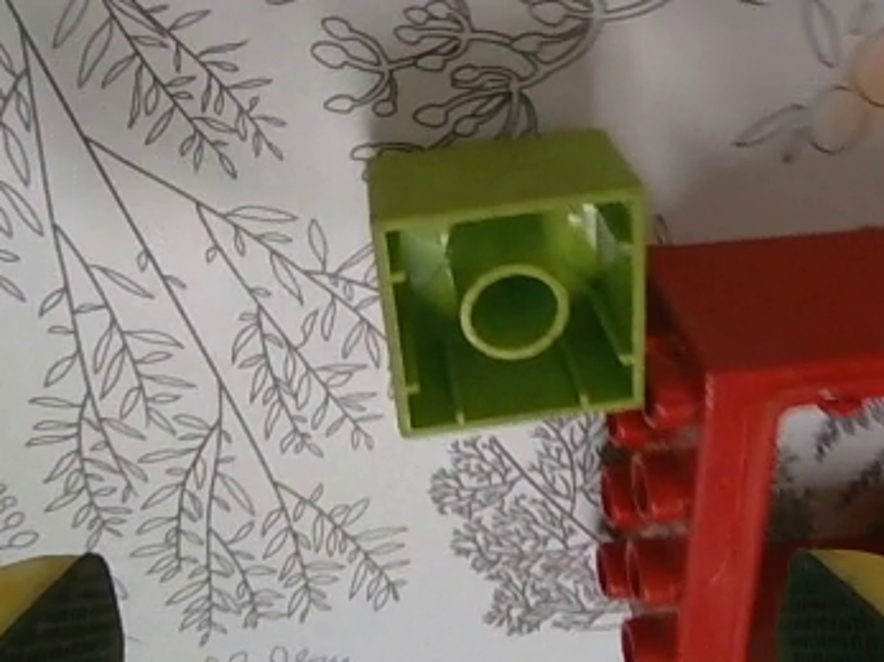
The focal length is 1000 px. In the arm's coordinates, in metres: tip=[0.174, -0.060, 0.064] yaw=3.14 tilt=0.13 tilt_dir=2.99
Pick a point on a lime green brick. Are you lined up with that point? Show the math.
Lime green brick: at (510, 278)
Spot straight below the gripper: (408, 378)
Offset right in the image: about 0.014 m
Offset up in the image: about 0.010 m
Image right, in the arm's axes = (cos(yaw), sin(yaw)) = (cos(3.14), sin(3.14)) = (-1.000, 0.002)
Image up, in the arm's axes = (-sin(yaw), cos(yaw)) = (-0.002, -1.000)
Move = offset right * image right + offset up * image up = 0.014 * (-1.000, 0.002) + 0.010 * (-0.002, -1.000) = (-0.014, -0.010) m
New position = tip + move = (0.174, -0.060) + (-0.014, -0.010) = (0.160, -0.070) m
Length of the move = sqrt((-0.014)^2 + (-0.010)^2) = 0.017 m
Lined up (within 0.02 m)? 0.017 < 0.02, so yes
